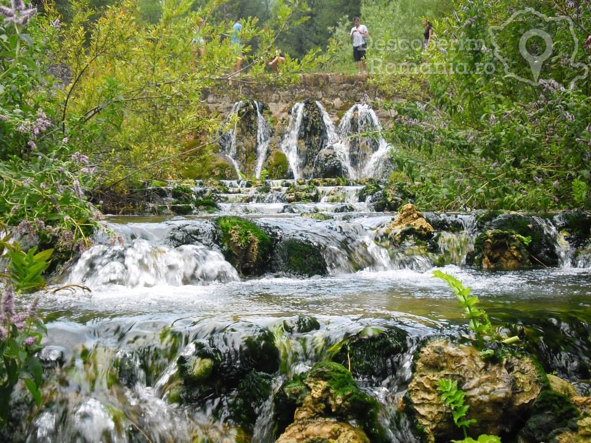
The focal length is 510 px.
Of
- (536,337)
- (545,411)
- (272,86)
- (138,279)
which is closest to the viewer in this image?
(545,411)

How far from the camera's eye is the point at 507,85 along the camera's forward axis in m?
7.09

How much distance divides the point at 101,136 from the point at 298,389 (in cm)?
465

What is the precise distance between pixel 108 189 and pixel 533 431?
310 inches

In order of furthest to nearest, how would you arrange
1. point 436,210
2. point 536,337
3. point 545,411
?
point 436,210, point 536,337, point 545,411

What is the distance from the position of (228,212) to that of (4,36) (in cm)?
734

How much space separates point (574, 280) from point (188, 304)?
14.2ft

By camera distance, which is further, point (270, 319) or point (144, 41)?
point (144, 41)

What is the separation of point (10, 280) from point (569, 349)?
12.1 ft

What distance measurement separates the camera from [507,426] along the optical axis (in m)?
3.05

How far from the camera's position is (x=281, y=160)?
1659 cm

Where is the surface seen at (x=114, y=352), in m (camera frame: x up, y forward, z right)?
(-0.93, 3.59, -1.27)

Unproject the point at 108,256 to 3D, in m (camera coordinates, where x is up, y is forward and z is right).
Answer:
(-0.41, 6.01, -2.21)

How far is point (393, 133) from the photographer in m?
6.50

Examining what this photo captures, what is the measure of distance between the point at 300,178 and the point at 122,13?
10146mm

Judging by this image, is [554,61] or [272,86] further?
[272,86]

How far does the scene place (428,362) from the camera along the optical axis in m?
3.26

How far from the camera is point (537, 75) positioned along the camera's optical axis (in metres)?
6.87

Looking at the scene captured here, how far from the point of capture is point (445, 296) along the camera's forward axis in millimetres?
4891

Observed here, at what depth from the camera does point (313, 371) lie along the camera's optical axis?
10.2 ft

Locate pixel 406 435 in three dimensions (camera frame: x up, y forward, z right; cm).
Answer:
(-129, 307, 67)

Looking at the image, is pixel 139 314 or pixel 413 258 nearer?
pixel 139 314

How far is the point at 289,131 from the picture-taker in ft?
57.2
